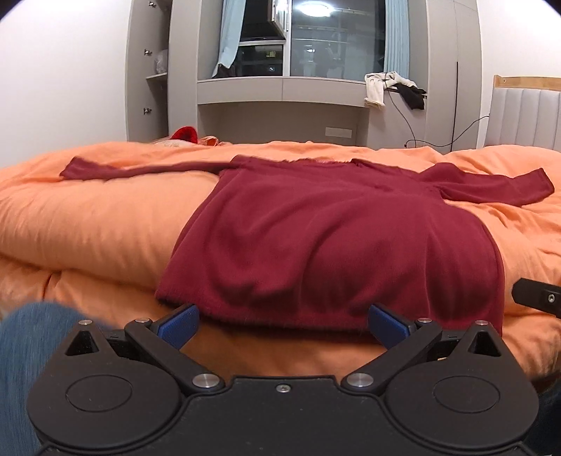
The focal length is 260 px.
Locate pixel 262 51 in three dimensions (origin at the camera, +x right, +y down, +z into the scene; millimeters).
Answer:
(-267, -1952, 2164)

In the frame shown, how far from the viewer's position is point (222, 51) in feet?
6.162

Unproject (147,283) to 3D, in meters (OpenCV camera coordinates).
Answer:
(-0.158, 0.045, 0.265)

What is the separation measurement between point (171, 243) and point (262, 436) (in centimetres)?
24.5

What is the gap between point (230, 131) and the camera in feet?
7.814

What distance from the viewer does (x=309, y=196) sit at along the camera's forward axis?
1.075 feet

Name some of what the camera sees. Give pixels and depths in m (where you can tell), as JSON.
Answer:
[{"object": "window", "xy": [316, 39]}, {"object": "padded headboard", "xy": [526, 116]}, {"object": "orange duvet", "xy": [105, 225], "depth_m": 0.270}]

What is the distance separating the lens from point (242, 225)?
264 millimetres

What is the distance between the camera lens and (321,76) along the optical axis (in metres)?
2.355

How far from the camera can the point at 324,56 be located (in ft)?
7.386

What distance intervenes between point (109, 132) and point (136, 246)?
1919mm

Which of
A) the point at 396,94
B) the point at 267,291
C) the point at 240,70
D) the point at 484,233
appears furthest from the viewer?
the point at 240,70

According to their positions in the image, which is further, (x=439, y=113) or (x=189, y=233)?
(x=439, y=113)

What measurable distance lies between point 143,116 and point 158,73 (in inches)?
17.38

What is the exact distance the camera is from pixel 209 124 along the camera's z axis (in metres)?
2.118

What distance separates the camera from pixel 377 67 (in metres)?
2.260

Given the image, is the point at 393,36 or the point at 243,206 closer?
the point at 243,206

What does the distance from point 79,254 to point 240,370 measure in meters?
0.258
